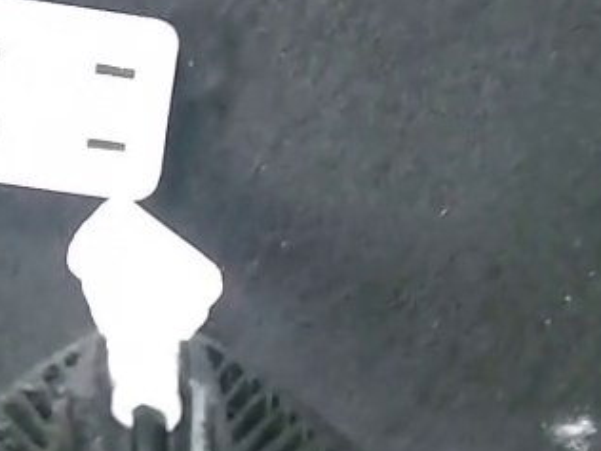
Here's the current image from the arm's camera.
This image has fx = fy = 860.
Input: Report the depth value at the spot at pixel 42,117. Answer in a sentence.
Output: The depth is 13.9 centimetres.
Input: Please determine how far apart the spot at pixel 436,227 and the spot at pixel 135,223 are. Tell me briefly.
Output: Around 6.1 centimetres.
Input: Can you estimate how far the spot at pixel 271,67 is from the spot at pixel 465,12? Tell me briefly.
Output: Just about 3.7 centimetres.
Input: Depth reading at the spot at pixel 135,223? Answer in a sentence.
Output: The depth is 14.3 centimetres.
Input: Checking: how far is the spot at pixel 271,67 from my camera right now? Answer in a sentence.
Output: It's roughly 16.1 centimetres from the lens.
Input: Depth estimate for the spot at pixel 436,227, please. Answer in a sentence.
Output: The depth is 17.3 centimetres.
